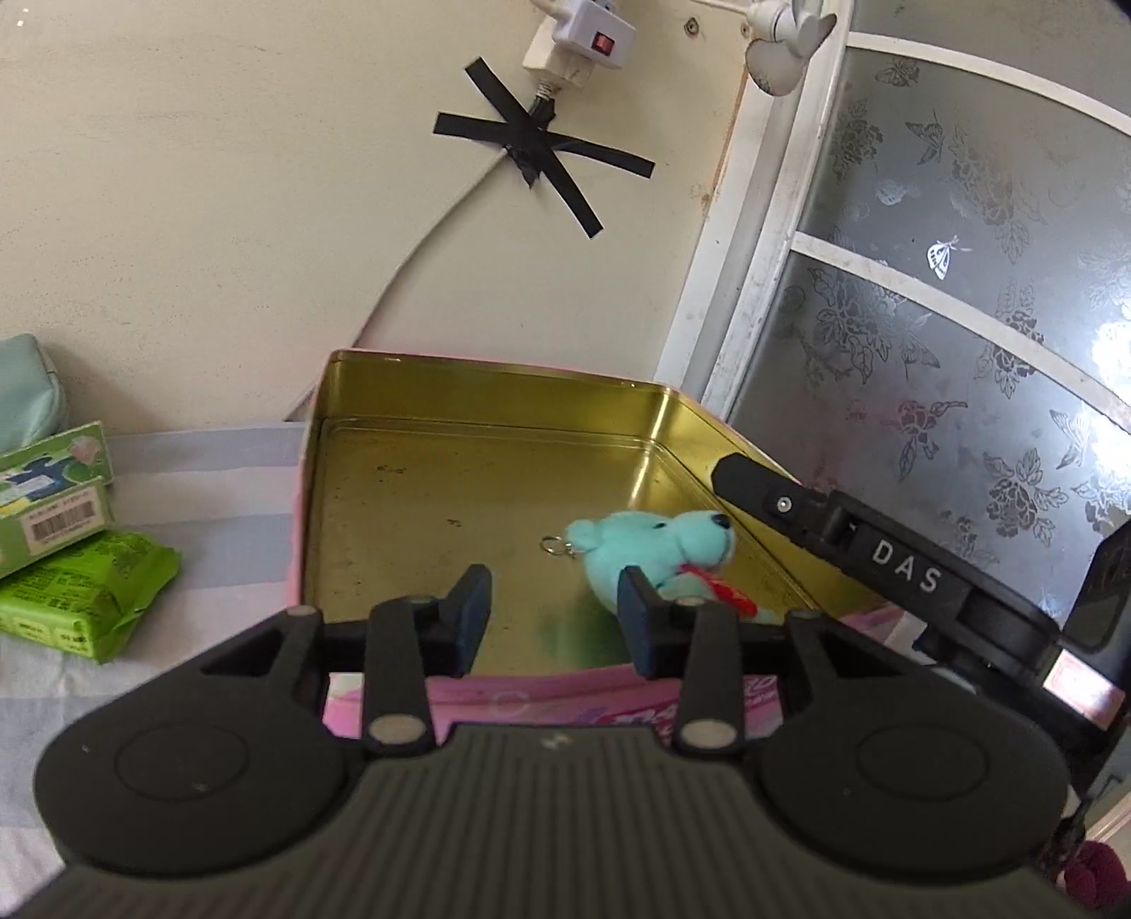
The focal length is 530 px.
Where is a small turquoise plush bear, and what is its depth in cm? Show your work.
Location: (661, 547)
Opposite edges: (583, 567), (735, 544)
Apparent span = sqrt((735 - 583)**2 + (567 - 544)**2) = 154 px
Real span ~ 7.6 cm
Depth = focal length * real span / apparent span = 530 * 7.6 / 154 = 26.2 cm
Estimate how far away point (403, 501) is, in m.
0.330
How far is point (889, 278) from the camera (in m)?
0.435
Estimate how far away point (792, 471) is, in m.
0.557
